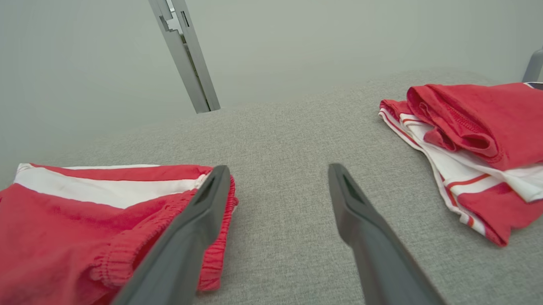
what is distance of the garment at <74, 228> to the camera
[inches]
8

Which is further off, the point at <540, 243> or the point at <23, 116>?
point at <23, 116>

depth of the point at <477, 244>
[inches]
6

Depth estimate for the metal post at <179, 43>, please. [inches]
25

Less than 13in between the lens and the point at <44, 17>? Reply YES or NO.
NO.

